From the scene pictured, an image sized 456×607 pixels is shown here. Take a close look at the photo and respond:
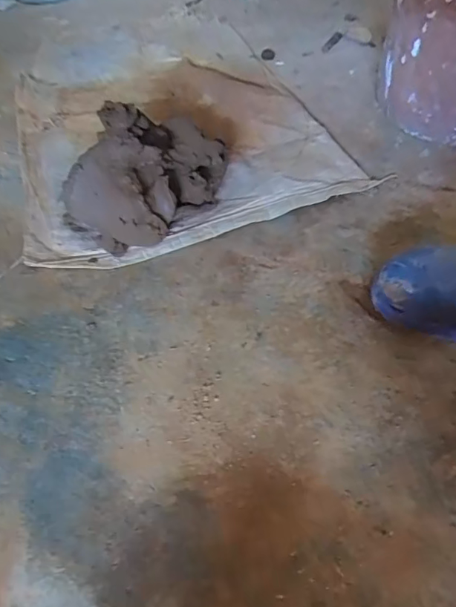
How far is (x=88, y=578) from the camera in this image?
0.369 meters

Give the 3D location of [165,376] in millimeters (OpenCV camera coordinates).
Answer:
(-62, 73, 480)

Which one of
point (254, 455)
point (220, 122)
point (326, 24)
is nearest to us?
point (254, 455)

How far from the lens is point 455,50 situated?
60.5 centimetres

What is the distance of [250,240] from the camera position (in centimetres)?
59.9

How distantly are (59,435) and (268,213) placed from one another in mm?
358

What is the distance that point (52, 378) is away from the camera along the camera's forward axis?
0.483 metres

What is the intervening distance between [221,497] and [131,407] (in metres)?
0.122

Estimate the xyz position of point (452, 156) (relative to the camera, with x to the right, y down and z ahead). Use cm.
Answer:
(32.8, -21.4, 69.8)

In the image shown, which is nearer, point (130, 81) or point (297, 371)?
point (297, 371)

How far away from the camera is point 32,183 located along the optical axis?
2.248 feet

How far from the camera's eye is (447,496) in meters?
0.400

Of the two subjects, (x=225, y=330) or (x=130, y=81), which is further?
(x=130, y=81)

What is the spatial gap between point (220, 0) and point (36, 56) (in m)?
0.445

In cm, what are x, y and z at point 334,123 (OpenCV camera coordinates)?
(17.1, -28.9, 76.5)

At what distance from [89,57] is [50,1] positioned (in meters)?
0.357

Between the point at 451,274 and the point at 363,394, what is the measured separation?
146 mm

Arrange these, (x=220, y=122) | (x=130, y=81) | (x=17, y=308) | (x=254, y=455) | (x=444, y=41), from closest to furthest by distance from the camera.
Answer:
(x=254, y=455) → (x=17, y=308) → (x=444, y=41) → (x=220, y=122) → (x=130, y=81)

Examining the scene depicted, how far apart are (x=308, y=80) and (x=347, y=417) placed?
66.4 cm

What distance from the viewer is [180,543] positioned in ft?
1.256

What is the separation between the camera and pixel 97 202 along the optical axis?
1.839 feet

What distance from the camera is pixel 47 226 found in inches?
24.46
